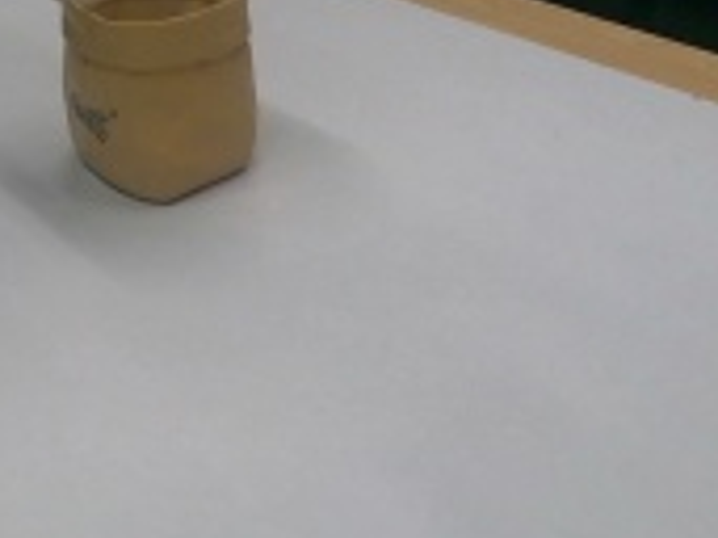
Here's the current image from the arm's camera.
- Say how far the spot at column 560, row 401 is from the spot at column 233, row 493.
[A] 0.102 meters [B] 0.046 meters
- A
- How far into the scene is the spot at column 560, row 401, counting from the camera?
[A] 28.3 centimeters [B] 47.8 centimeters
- A
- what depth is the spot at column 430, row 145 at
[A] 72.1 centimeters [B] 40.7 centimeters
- B
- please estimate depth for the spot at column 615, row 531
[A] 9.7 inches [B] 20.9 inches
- A
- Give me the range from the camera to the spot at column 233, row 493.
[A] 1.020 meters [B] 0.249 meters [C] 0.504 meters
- B
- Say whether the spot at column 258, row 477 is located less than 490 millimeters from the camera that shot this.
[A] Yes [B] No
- A
